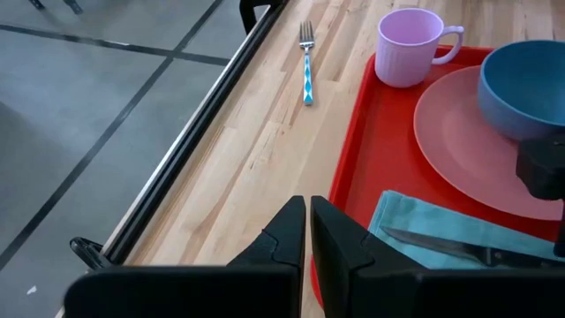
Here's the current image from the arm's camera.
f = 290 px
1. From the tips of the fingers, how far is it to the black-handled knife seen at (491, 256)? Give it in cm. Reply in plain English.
The distance separating the black-handled knife seen at (491, 256) from the fingertips is 30.2 cm.
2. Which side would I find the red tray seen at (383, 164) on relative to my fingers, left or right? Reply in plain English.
The red tray seen at (383, 164) lies to the gripper's right.
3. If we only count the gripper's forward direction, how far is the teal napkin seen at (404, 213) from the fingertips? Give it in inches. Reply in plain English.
In the gripper's forward direction, the gap from the tips to the teal napkin seen at (404, 213) measures 8.3 in.
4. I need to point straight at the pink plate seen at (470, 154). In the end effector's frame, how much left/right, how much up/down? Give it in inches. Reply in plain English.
The in-plane displacement from the gripper axis to the pink plate seen at (470, 154) amounts to 9.4 in right and 2.6 in down.
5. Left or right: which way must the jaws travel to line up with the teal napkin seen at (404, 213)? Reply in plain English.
Measured against the claw, the teal napkin seen at (404, 213) lies right.
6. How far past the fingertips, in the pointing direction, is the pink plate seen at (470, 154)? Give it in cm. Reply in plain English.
The forward offset of the pink plate seen at (470, 154) from the gripper's fingertips along the approach axis is 26.7 cm.
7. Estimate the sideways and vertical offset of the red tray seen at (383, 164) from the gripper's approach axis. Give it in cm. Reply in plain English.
The alignment correction needed for the red tray seen at (383, 164) in the end effector's frame is 12.6 cm right and 8.4 cm down.
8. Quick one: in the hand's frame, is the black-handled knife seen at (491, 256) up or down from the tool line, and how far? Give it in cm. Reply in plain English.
The up/down offset of the black-handled knife seen at (491, 256) from the tool axis, in the gripper's own frame, is 14.6 cm down.
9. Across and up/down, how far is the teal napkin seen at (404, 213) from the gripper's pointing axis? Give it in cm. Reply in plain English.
Aligning the claw with the teal napkin seen at (404, 213) in the gripper's frame takes 13.6 cm right and 12.3 cm down.
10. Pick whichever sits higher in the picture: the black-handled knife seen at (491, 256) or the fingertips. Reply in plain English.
The fingertips are higher in the picture.
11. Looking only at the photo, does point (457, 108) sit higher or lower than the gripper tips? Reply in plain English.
In the photo, point (457, 108) appears higher than the gripper tips.
